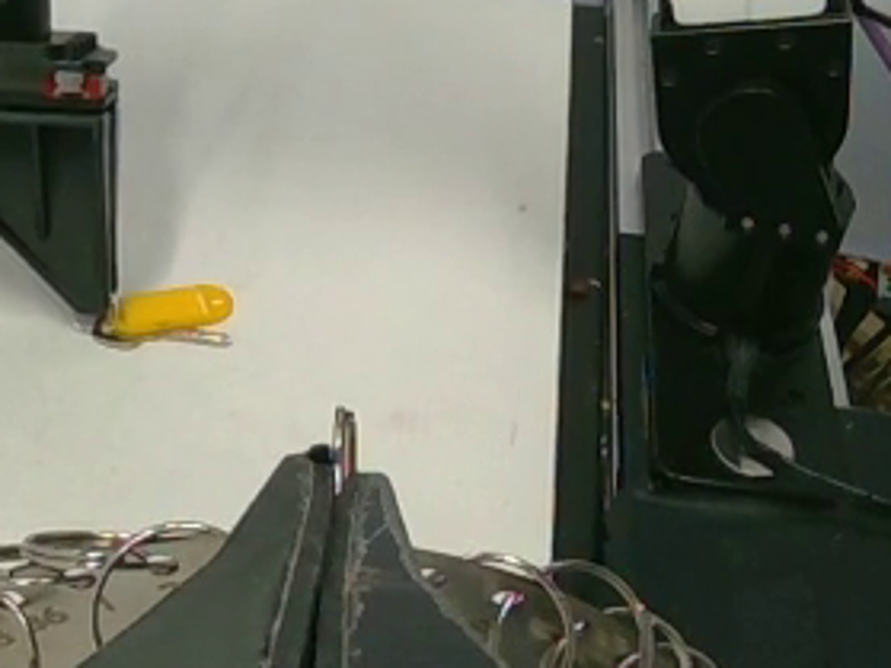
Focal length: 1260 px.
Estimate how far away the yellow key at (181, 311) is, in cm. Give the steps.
Actual size: about 5.0 cm
Endpoints: (105, 322), (235, 304)
Size in pixels = sqrt((235 - 105)^2 + (322 - 304)^2) = 131 px
Distance = focal length * actual size / size in pixels = 1260 * 5.0 / 131 = 48.1 cm
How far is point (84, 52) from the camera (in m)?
0.443
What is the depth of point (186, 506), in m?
0.428
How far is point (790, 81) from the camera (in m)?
0.402
